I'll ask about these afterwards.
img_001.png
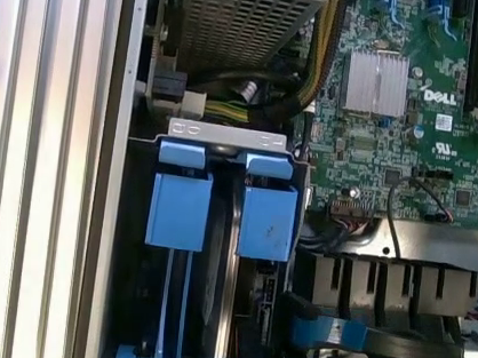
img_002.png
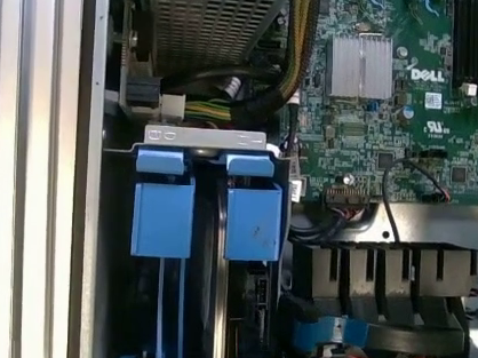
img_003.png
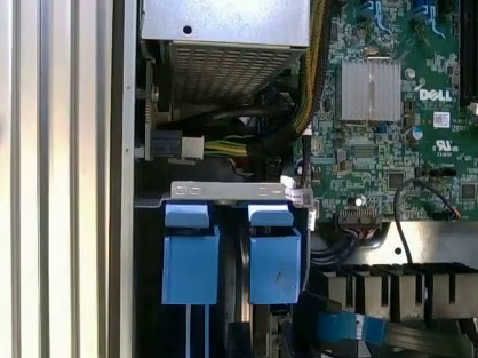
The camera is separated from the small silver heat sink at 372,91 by 310 mm.
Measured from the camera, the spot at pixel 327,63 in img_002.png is 304 mm away.
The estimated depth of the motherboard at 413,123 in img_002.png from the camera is 318 mm.
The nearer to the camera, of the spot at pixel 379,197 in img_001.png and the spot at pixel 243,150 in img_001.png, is the spot at pixel 243,150 in img_001.png.
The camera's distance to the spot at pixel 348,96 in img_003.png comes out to 306 mm.
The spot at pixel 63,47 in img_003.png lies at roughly 310 mm from the camera.
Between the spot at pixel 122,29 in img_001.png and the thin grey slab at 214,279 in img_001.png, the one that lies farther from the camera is the thin grey slab at 214,279 in img_001.png.
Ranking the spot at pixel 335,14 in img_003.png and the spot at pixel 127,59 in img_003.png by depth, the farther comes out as the spot at pixel 335,14 in img_003.png.
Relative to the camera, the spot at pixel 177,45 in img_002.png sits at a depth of 233 mm.
